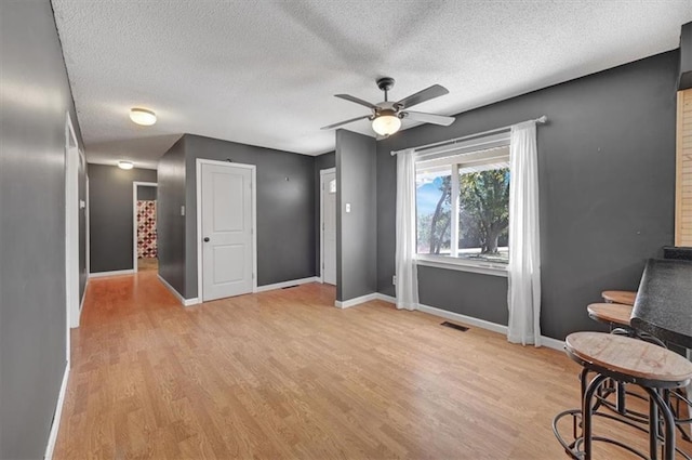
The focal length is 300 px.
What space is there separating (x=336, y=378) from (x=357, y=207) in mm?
2673

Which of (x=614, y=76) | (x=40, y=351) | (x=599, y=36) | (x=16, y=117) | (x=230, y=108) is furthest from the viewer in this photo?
(x=230, y=108)

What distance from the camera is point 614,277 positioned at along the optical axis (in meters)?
2.63

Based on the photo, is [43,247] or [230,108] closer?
[43,247]

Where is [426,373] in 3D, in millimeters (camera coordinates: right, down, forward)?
(676, 1206, 2514)

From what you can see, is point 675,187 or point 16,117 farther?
point 675,187

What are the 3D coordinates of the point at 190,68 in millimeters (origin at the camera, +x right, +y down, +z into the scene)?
(-1333, -1384, 2574)

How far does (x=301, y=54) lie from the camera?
2.36 meters

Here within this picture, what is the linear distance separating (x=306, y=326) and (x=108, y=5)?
10.7ft

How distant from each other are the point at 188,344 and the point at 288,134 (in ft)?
10.3

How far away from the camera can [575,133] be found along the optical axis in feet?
9.28

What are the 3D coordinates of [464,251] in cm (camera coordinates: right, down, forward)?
(153, 28, 386)

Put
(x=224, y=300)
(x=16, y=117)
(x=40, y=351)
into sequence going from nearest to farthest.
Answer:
(x=16, y=117), (x=40, y=351), (x=224, y=300)

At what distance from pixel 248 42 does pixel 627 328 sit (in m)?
3.19

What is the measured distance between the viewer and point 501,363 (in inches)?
106

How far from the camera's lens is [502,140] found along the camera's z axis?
334cm

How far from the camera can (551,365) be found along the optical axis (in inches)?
104

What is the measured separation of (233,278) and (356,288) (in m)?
2.09

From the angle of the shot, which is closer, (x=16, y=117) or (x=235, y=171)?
(x=16, y=117)

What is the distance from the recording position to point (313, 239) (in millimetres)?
6250

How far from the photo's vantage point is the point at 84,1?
1.79 metres

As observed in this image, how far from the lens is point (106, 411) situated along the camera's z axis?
6.61ft

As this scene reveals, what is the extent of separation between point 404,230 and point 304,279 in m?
2.69
